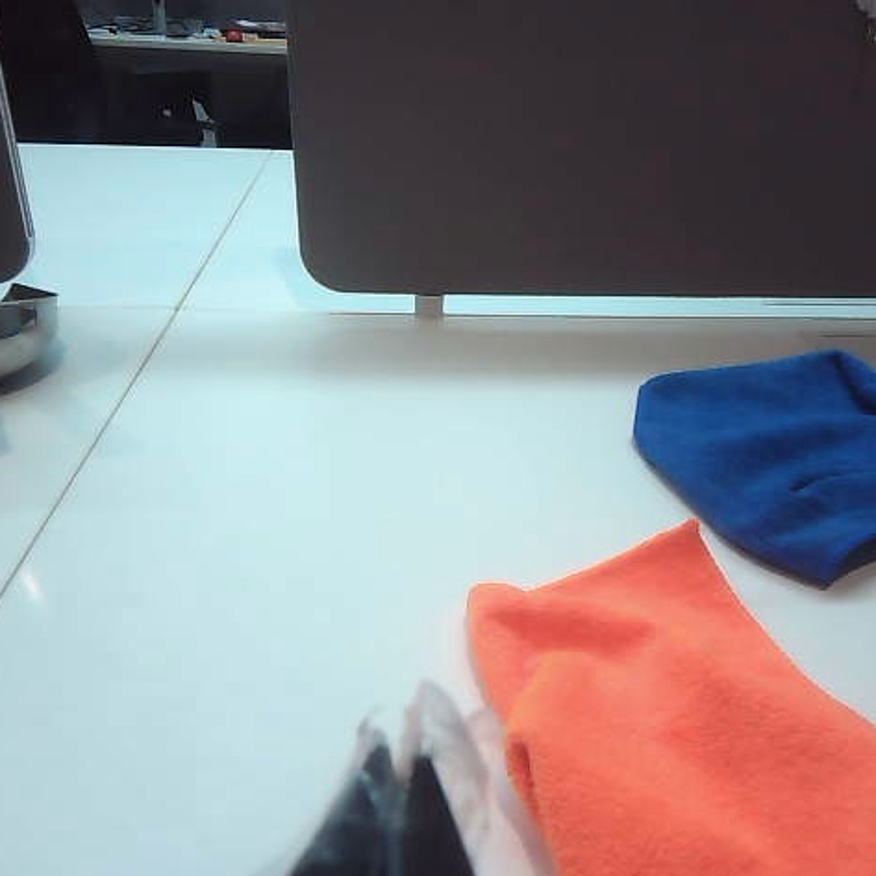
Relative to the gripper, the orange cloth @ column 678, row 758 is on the right.
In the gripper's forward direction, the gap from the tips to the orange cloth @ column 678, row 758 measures 13.1 centimeters.
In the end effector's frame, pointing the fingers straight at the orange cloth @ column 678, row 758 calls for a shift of 7.4 centimeters right and 14.7 centimeters down.
